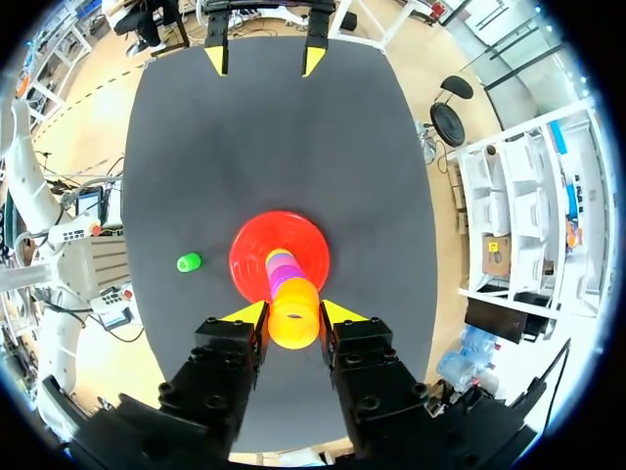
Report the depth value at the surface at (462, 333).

approximately 129.1 cm

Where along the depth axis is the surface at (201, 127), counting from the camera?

approximately 33.8 cm

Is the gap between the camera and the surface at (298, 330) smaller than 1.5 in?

no

